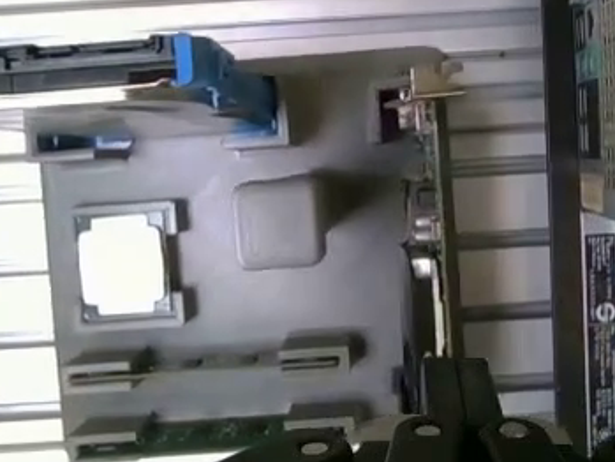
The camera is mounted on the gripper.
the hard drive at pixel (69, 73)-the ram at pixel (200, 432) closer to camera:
the hard drive
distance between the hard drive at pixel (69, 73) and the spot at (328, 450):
165 millimetres
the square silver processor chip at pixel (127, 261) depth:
372 millimetres
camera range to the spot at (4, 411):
416 millimetres
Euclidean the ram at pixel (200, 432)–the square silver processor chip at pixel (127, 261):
98 millimetres
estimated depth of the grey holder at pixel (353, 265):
367 millimetres
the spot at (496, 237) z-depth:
368 millimetres
